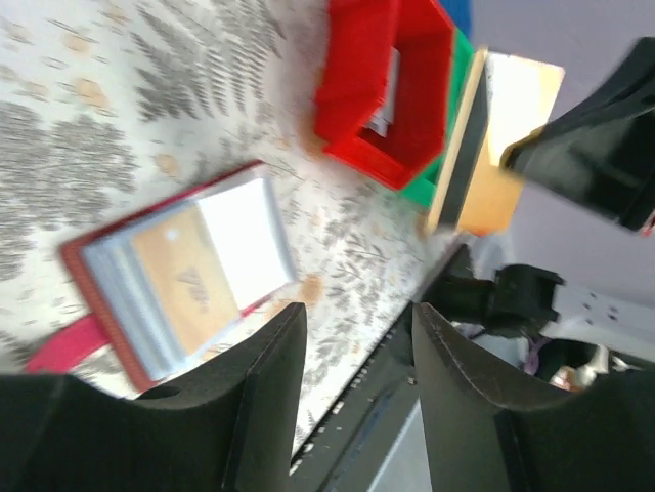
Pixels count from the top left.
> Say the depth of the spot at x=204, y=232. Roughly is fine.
30 cm
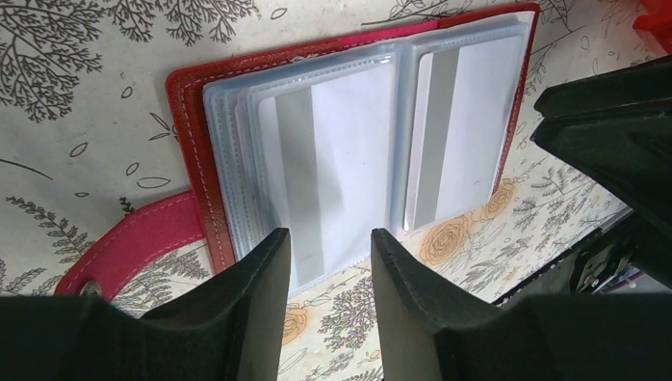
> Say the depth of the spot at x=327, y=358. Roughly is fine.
24 cm
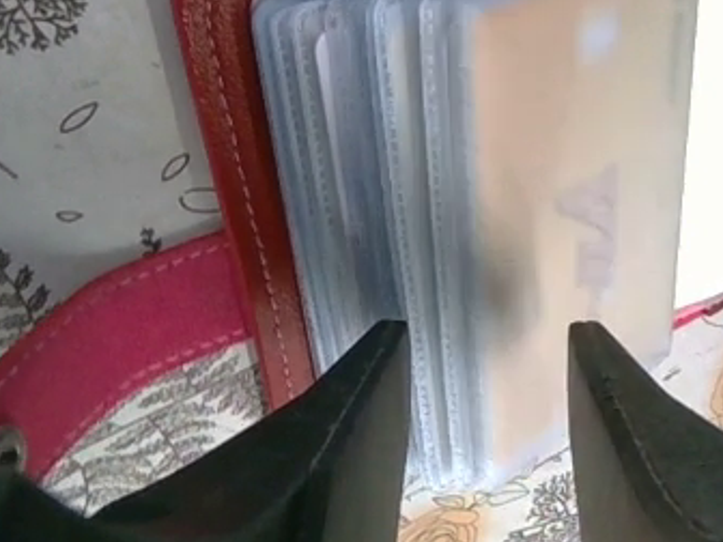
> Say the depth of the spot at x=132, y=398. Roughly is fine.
16 cm
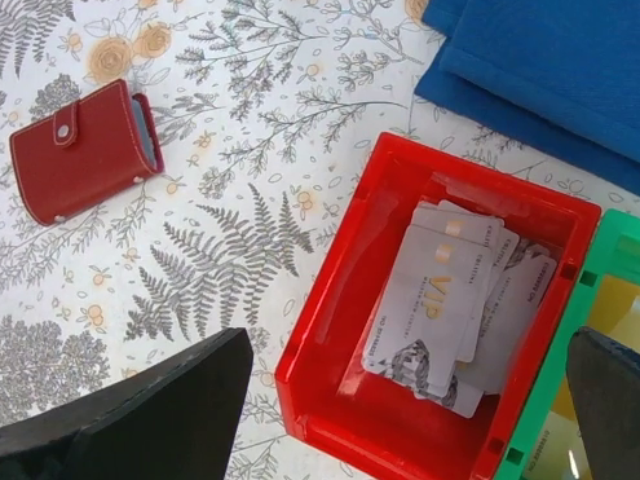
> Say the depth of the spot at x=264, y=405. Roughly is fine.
38 cm
